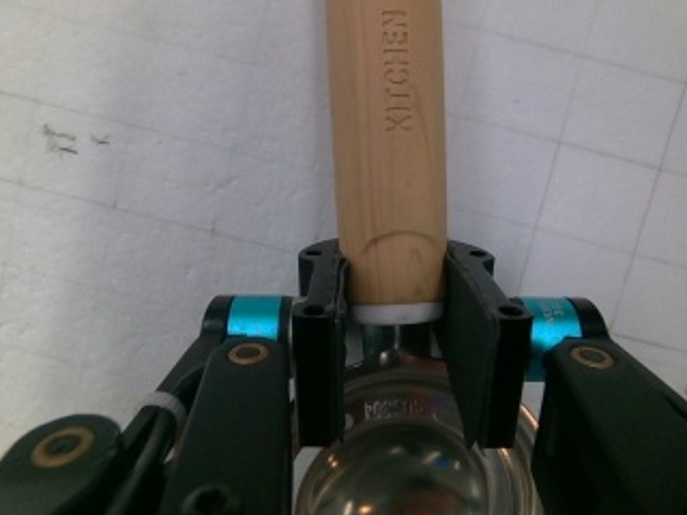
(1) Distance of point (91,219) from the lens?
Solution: 11.0 cm, roughly.
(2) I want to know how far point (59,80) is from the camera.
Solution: Roughly 10.7 cm.
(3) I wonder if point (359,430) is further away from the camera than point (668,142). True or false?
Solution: false
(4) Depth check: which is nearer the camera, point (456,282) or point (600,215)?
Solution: Pretty sure it's point (456,282).
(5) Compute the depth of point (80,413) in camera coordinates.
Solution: The camera is 11.5 cm from point (80,413).
